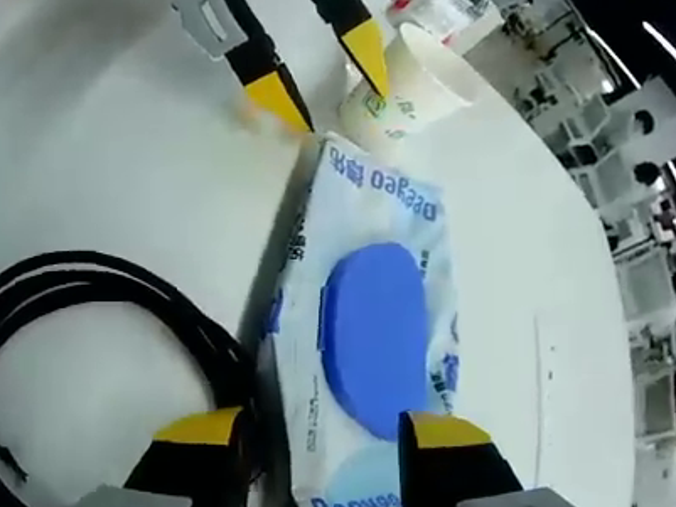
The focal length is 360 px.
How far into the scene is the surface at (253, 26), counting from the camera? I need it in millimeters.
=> about 157 millimeters
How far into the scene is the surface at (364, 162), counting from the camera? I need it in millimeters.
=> about 218 millimeters
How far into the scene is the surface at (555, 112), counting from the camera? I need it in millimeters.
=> about 3113 millimeters
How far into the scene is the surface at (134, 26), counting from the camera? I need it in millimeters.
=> about 179 millimeters
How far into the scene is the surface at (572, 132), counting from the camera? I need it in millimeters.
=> about 2750 millimeters
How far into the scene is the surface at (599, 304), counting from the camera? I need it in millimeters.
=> about 547 millimeters
